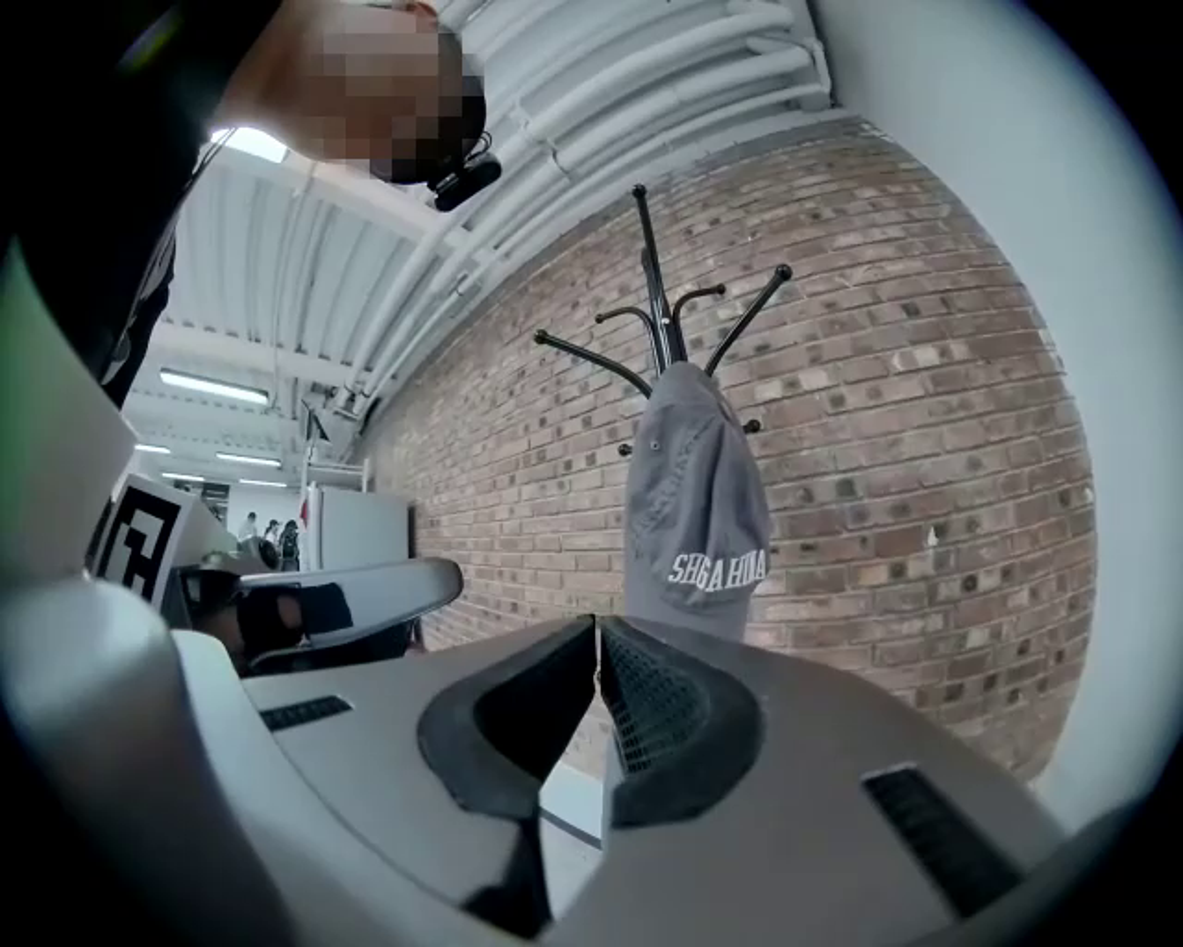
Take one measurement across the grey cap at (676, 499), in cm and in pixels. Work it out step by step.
Physical span ~ 11.2 cm
Opposite edges: (626, 497), (765, 503)
Span in the image = sqrt((765 - 626)**2 + (503 - 497)**2) = 139 px
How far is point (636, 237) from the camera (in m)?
0.810
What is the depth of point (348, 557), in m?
1.130
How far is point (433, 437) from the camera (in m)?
1.474
